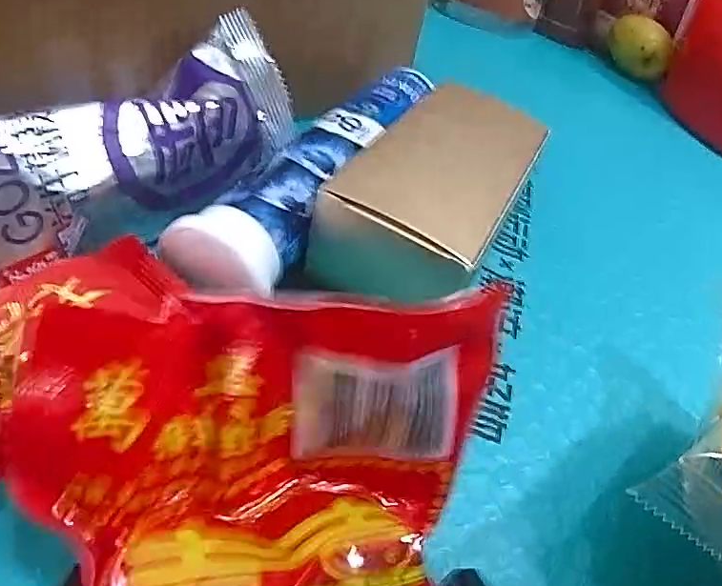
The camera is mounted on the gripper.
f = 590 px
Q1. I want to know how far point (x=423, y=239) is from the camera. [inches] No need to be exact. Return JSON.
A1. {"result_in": 6}

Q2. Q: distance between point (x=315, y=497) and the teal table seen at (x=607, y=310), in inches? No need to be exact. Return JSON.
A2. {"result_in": 6}

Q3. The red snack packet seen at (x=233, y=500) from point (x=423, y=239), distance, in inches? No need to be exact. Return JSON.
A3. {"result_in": 3}

